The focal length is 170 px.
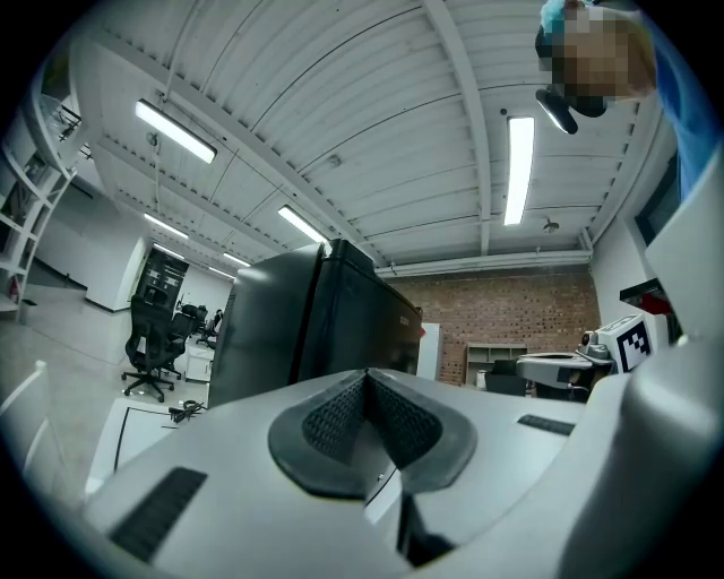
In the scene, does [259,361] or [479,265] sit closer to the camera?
[259,361]

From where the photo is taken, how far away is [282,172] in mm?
1634

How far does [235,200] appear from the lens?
2.287 metres

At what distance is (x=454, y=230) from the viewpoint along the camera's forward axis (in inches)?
90.83

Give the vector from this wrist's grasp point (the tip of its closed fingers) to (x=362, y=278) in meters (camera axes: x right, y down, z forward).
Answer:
(-0.009, -0.065, 0.123)

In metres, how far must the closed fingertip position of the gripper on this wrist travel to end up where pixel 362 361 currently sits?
0.130

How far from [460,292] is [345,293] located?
2.957 metres

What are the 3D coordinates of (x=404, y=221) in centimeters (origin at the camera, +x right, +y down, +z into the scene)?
(60.0, -95.9, 236.6)

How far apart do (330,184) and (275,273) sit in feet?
6.921

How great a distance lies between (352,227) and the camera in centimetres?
266.6

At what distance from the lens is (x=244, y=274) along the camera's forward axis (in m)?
0.360

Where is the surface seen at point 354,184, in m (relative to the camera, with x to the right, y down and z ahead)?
(-0.103, -1.239, 1.898)

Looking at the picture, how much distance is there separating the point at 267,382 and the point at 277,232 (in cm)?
354.4

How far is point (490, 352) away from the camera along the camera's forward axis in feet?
6.628

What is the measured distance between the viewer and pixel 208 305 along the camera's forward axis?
3.819 m

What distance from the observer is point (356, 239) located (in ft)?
9.118

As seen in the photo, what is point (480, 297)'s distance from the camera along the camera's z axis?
8.060 ft

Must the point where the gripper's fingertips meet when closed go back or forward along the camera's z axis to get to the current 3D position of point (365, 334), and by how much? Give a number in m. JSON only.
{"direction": "forward", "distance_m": 0.126}

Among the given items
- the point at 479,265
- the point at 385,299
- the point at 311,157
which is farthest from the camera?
the point at 479,265

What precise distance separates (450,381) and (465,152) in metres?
2.925

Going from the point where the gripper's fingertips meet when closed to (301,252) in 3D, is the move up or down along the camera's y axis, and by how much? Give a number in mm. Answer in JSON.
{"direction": "up", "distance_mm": 104}

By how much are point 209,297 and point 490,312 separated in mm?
6440

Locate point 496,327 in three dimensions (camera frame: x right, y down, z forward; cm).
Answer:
(201.3, 61.6, 218.4)

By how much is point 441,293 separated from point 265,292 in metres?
2.976

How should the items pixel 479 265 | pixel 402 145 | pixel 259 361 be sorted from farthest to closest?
pixel 479 265 → pixel 402 145 → pixel 259 361

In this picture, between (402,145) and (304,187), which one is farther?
(304,187)
